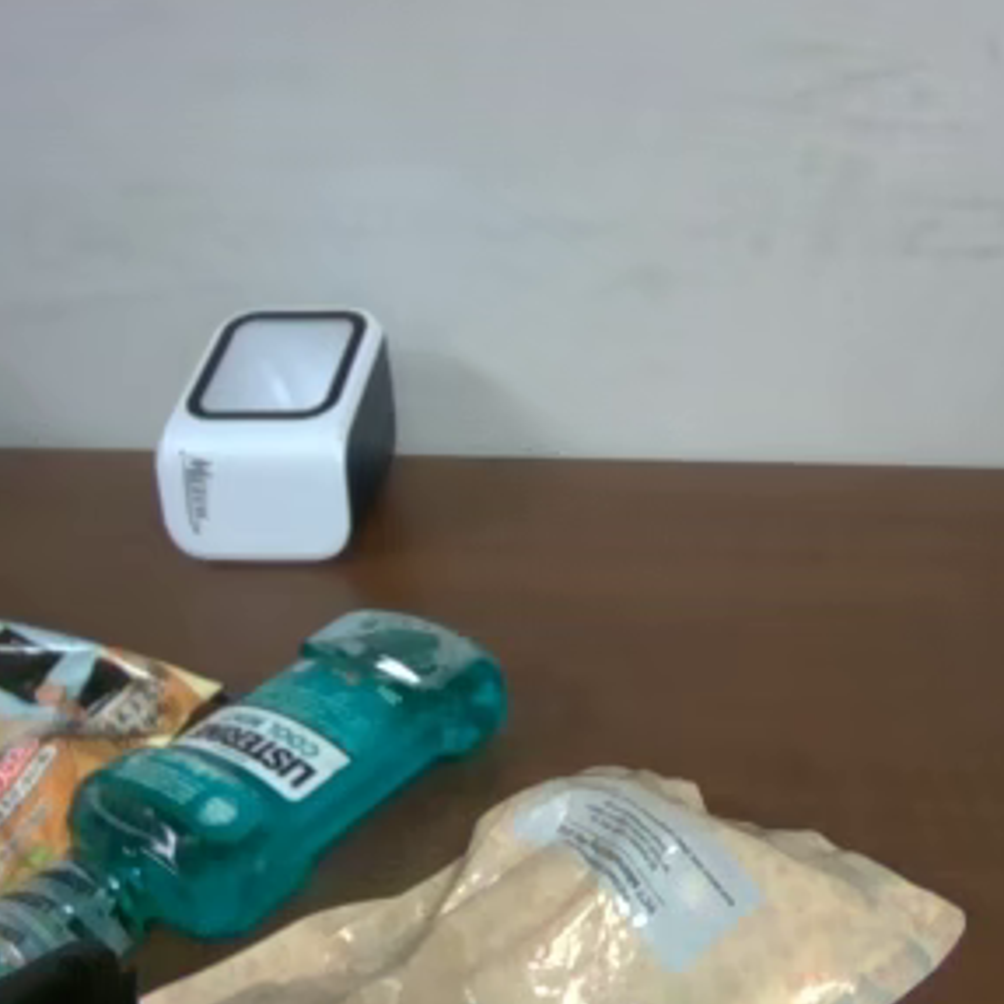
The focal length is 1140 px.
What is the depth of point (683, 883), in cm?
28.8
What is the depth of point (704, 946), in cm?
27.5
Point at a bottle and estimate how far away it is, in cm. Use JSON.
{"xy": [204, 820], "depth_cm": 32.1}
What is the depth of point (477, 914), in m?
0.286
